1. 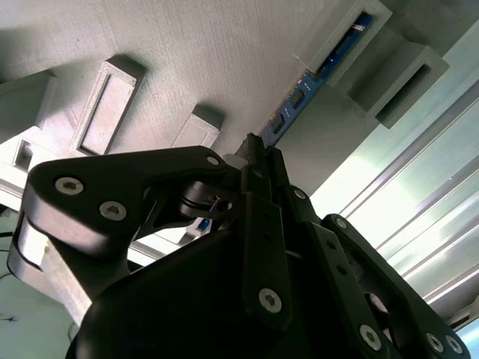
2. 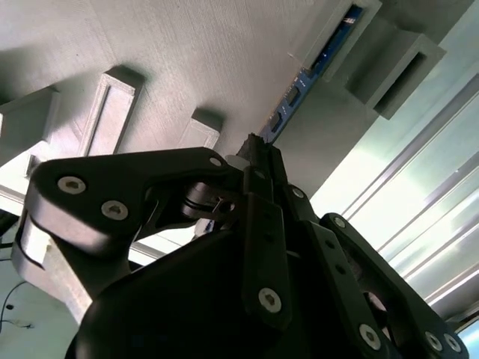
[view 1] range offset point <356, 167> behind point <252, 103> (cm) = 2.5
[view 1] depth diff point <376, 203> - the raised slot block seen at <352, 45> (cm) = 7.9
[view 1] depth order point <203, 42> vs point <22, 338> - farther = point <22, 338>
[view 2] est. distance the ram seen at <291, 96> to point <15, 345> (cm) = 206.6
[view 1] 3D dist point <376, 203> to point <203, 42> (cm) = 14.8
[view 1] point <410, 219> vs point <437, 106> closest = point <437, 106>
